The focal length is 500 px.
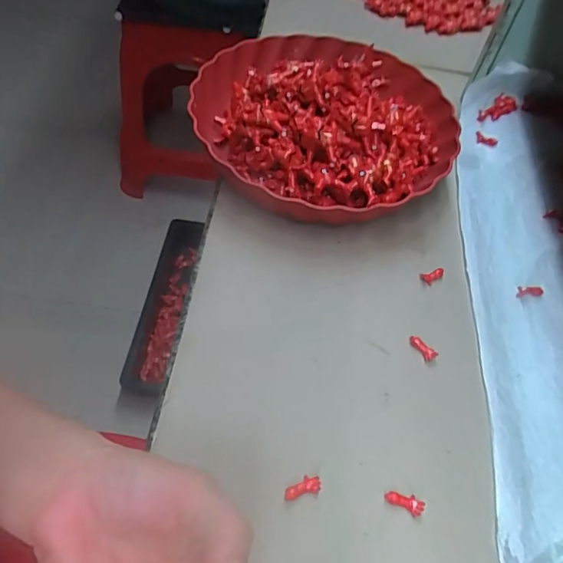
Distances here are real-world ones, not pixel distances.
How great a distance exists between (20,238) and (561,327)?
1.486 m

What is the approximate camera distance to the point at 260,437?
327mm

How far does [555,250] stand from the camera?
0.423m

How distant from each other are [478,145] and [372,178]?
0.166 metres

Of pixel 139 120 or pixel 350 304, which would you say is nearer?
pixel 350 304

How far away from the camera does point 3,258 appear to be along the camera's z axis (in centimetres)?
150.4

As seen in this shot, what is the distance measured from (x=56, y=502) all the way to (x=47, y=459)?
2.4 cm

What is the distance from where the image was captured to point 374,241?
1.427ft

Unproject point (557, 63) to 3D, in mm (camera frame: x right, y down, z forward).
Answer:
(268, -212, 491)

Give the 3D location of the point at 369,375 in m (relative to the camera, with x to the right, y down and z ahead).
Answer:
(0.063, 0.067, 0.362)

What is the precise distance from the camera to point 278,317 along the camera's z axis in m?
0.383

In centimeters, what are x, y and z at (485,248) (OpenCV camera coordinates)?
(17.4, -2.8, 42.9)

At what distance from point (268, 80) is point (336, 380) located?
0.282m

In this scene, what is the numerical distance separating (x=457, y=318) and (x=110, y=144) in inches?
47.93

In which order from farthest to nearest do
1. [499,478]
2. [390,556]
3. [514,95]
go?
[514,95]
[499,478]
[390,556]

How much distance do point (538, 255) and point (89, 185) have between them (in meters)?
1.253

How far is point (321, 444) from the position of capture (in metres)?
0.330

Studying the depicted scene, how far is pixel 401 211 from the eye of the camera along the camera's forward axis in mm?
455

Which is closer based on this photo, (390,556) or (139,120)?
(390,556)

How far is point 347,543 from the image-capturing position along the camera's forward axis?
298 mm

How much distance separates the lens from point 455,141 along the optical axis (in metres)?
0.447

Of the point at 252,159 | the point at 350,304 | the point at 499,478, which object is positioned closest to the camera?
the point at 499,478
